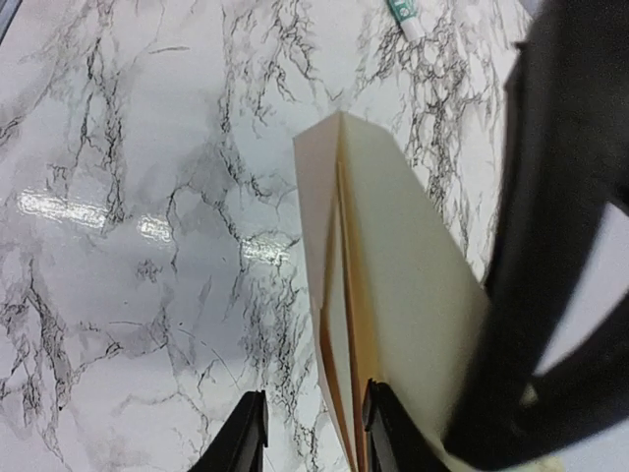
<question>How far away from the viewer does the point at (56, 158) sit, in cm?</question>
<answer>16.8</answer>
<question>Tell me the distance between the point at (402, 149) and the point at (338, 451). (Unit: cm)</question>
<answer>31.1</answer>
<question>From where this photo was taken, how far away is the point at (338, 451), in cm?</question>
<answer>30.4</answer>
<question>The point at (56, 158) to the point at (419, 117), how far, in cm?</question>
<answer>31.4</answer>
